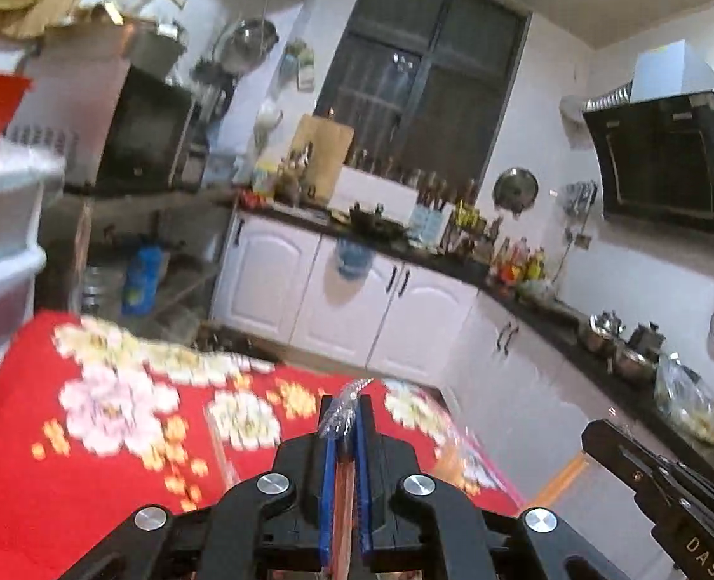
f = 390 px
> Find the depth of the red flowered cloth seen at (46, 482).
The camera is 10.7 inches from the red flowered cloth seen at (46, 482).
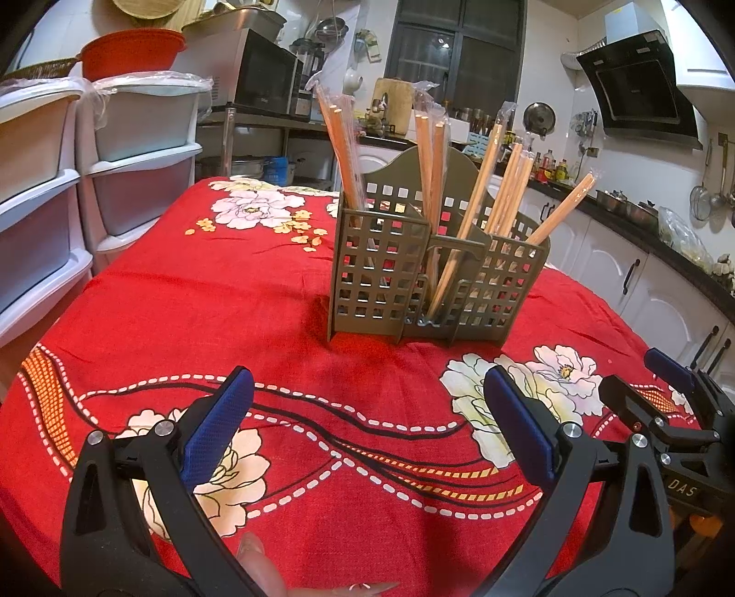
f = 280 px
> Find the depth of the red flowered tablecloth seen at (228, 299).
The camera is 9.5 inches from the red flowered tablecloth seen at (228, 299).
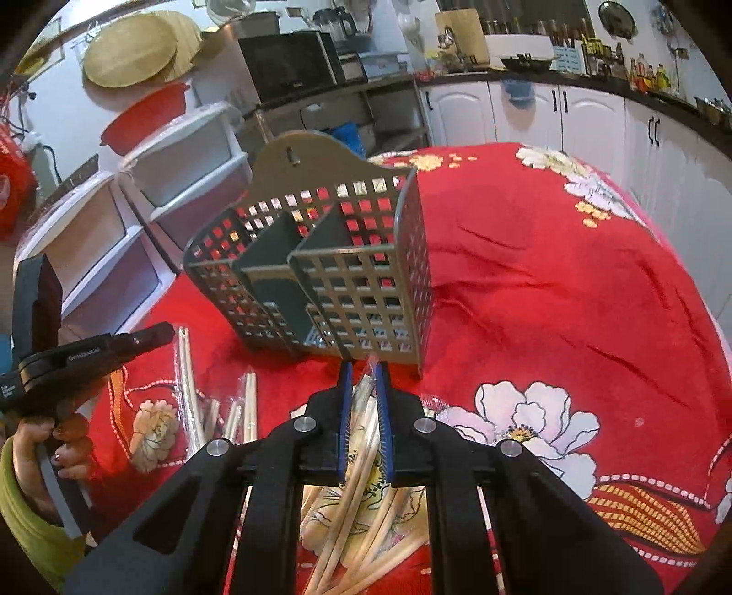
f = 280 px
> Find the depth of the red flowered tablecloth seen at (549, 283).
The camera is 7.9 inches from the red flowered tablecloth seen at (549, 283).
